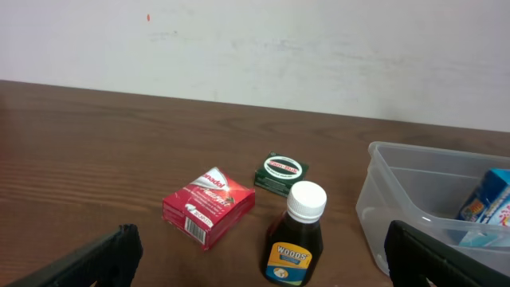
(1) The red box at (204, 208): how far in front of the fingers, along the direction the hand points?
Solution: ~0.150 metres.
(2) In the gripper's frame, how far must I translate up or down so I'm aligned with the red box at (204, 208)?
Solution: 0.114 metres down.
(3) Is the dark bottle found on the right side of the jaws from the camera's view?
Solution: Yep.
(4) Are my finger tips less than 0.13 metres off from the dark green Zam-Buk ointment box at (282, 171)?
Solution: Nope.
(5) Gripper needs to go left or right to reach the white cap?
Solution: Right.
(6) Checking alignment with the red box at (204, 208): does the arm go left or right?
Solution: Left.
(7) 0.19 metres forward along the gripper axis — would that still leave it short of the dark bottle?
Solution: Nope.
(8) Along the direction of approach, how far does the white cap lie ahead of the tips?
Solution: ~0.093 metres.
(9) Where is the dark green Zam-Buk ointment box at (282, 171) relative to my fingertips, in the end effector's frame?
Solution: 0.036 metres right, 0.126 metres down, 0.244 metres forward.
